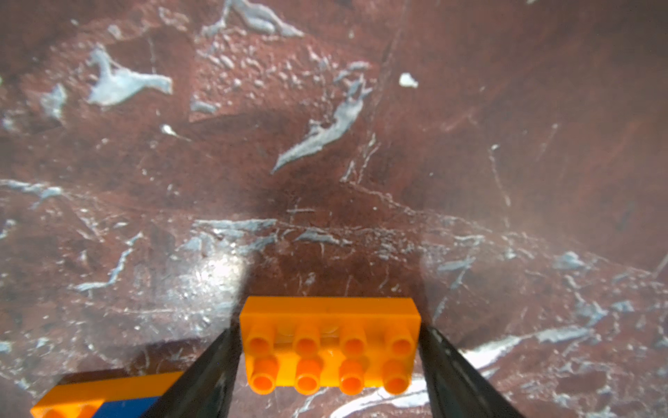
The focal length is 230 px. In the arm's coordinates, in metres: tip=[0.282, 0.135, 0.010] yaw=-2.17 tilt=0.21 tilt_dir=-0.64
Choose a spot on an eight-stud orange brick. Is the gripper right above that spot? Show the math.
Eight-stud orange brick: at (330, 347)
Spot straight below the gripper: (329, 339)
Error right in the image ~ 0.000 m
Error up in the image ~ 0.007 m (measured in the arm's xy plane; from this camera angle, the point appears below the landing spot)
Image right, in the arm's axes = (cos(yaw), sin(yaw)) = (cos(-2.17), sin(-2.17)) = (-0.564, -0.826)
Image up, in the arm's axes = (-sin(yaw), cos(yaw)) = (0.826, -0.564)
Move = error right * image right + error up * image up = 0.000 * (-0.564, -0.826) + 0.007 * (0.826, -0.564) = (0.006, -0.004) m
Goal = tip + move = (0.282, 0.135) + (0.006, -0.004) = (0.288, 0.131) m
Distance to move = sqrt(0.006**2 + (-0.004)**2) = 0.007 m
Lined up (within 0.02 m)? 0.007 < 0.02, so yes
